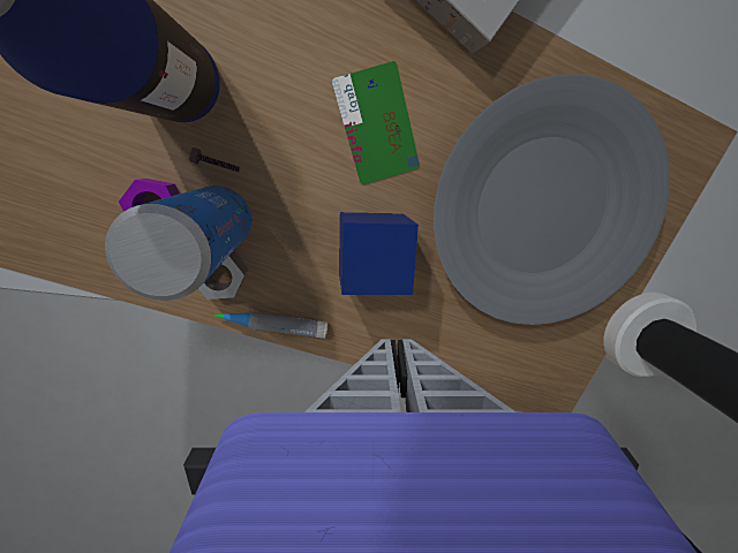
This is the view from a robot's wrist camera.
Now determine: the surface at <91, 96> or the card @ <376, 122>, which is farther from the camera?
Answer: It would be the card @ <376, 122>.
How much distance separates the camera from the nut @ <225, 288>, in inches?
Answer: It's 12.9 in away.
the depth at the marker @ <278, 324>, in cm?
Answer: Looks like 34.7 cm.
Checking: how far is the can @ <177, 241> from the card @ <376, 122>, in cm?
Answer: Estimated: 19.3 cm.
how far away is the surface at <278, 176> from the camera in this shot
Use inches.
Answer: Approximately 12.7 in.
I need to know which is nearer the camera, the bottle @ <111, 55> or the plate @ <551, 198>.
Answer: The bottle, it seems.
